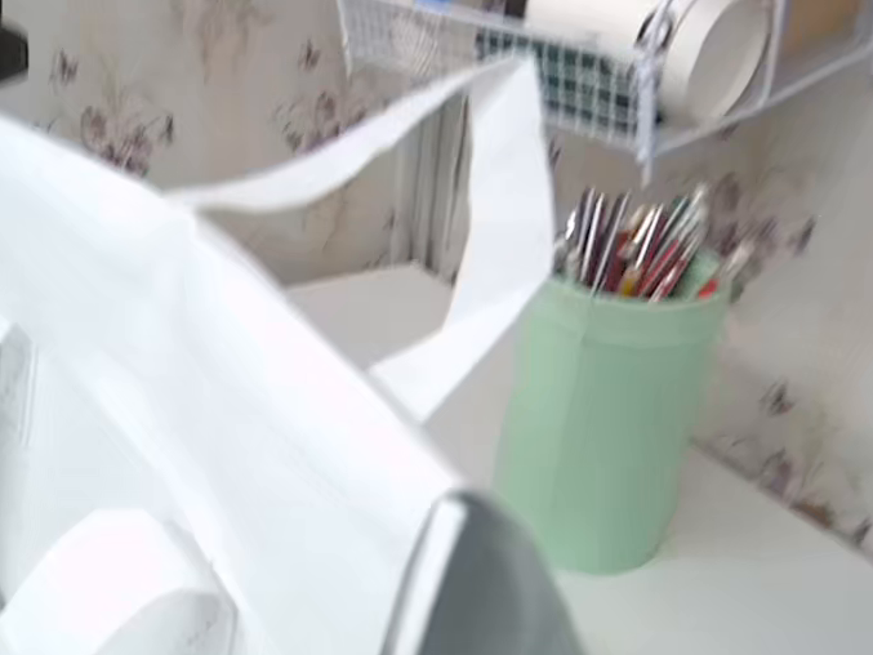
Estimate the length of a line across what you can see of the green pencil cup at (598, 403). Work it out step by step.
True size ~ 9.5 cm
Edge pixels: (516, 383), (694, 427)
Size in pixels = sqrt((694 - 516)**2 + (427 - 383)**2) = 183 px
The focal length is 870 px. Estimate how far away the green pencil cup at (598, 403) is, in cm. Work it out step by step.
Depth = focal length * true size / size in pixels = 870 * 9.5 / 183 = 45.2 cm
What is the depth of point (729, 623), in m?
0.464
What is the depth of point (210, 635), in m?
0.146
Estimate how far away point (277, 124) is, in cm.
79.2
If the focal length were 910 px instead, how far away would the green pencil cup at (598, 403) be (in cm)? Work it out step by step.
Depth = focal length * true size / size in pixels = 910 * 9.5 / 183 = 47.2 cm
